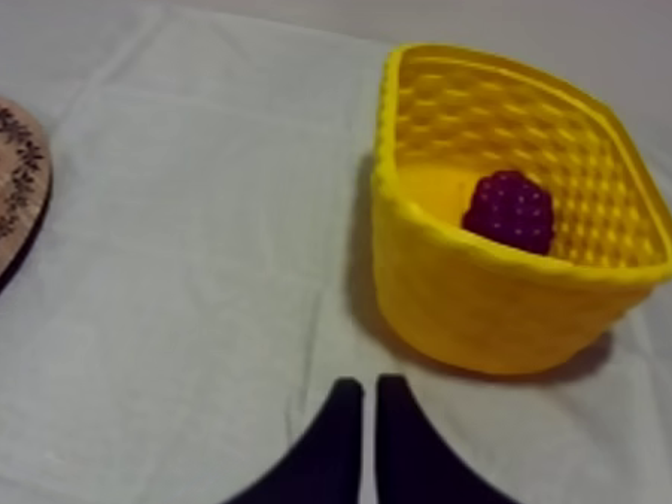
How far are the point at (127, 339) and the yellow basket at (499, 301) from each other?
A) 35 cm B) 19 cm C) 11 cm D) 6 cm
Answer: B) 19 cm
Which has the larger distance to the camera, the yellow basket at (499, 301) or the point at (122, 20)?
A) the yellow basket at (499, 301) B) the point at (122, 20)
Answer: B) the point at (122, 20)
Is the point at (552, 181) further away from the camera than the point at (127, 339)?
A) Yes B) No
Answer: A) Yes
